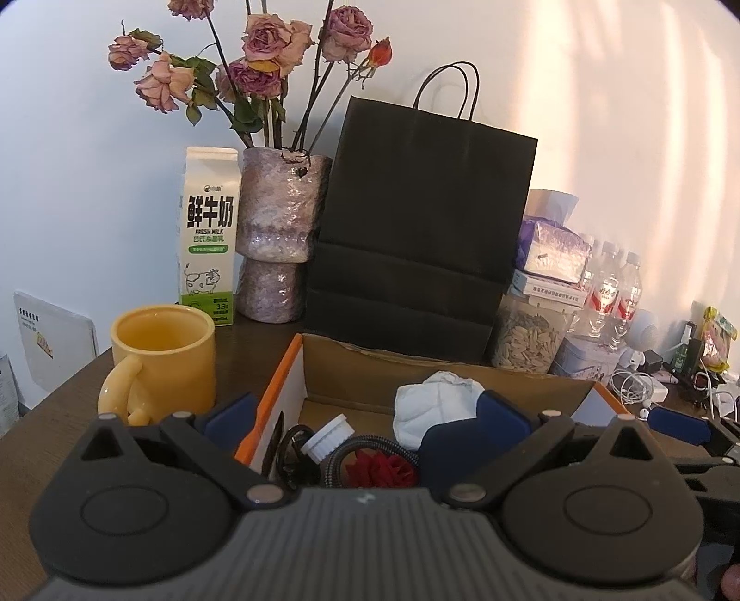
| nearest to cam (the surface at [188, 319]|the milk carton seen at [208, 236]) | surface at [188, 319] |
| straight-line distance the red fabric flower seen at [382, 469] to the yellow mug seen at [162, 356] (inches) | 7.0 |
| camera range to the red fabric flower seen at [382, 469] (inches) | 8.3 |
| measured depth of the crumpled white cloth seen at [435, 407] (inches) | 11.3 |
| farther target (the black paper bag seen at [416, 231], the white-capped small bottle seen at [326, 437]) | black paper bag |
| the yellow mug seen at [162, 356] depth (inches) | 8.8 |
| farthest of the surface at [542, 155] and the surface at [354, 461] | surface at [542, 155] |
